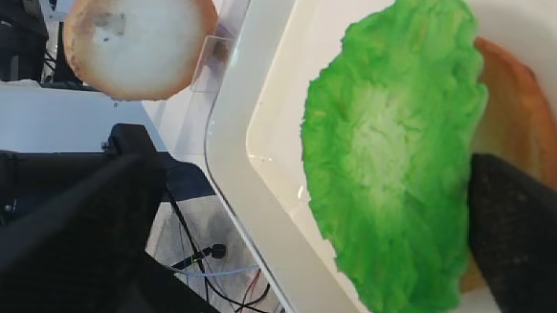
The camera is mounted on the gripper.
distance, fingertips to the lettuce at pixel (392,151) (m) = 0.026
